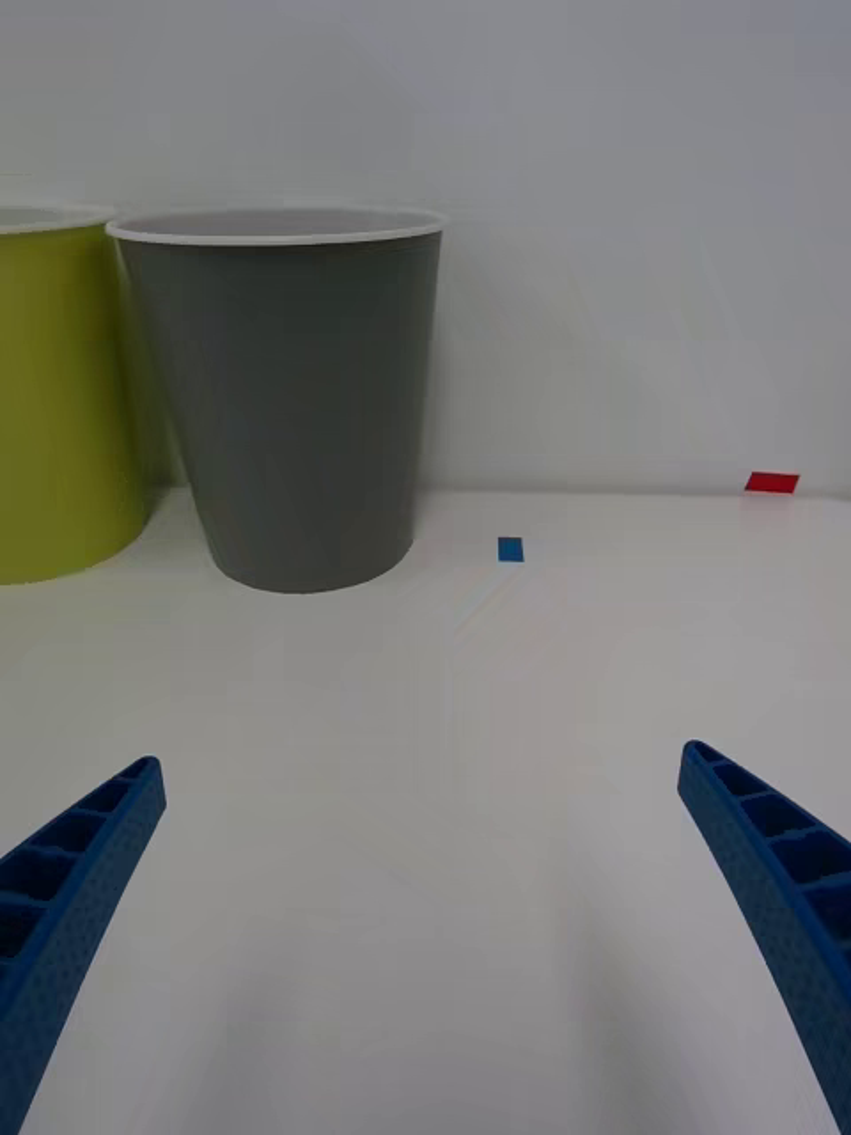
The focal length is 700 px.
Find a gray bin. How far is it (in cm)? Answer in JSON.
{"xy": [293, 401], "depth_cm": 40.3}
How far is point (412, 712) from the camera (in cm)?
38.7
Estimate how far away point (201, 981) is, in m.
0.26
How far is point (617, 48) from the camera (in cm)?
45.8
